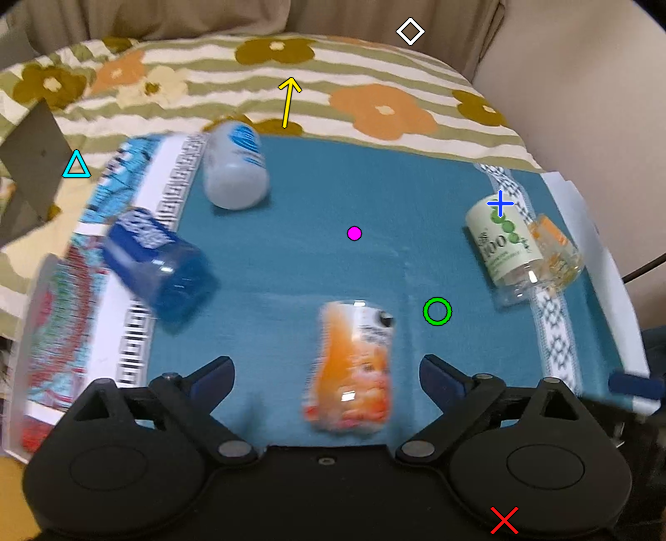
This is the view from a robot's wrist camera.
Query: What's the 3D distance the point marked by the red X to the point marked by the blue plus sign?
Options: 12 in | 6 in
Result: 12 in
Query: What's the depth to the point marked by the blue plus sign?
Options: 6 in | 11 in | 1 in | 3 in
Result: 11 in
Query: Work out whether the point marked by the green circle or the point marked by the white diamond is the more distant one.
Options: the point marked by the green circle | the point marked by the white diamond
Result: the point marked by the white diamond
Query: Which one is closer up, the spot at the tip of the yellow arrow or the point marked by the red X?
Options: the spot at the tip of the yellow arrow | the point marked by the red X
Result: the point marked by the red X
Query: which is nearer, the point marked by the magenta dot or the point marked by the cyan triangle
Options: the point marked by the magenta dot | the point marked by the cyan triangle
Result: the point marked by the magenta dot
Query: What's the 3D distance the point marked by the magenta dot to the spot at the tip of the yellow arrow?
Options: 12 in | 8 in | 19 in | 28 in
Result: 28 in
